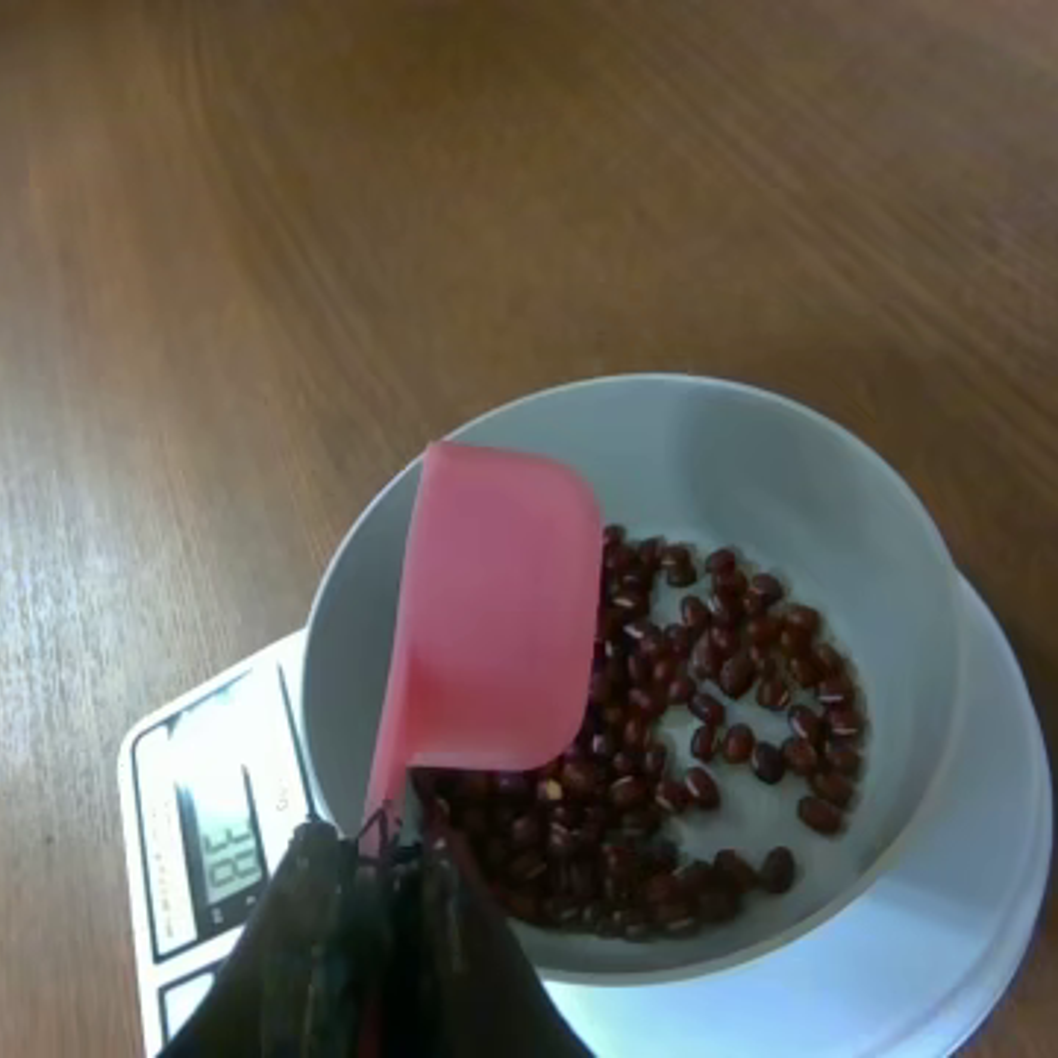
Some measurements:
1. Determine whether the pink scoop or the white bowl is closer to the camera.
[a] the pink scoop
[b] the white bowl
a
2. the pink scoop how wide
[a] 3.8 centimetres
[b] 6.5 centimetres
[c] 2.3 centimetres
c
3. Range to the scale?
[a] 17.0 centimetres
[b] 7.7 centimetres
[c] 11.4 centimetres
a
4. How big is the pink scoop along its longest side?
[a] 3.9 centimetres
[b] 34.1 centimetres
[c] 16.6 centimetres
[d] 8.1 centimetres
a
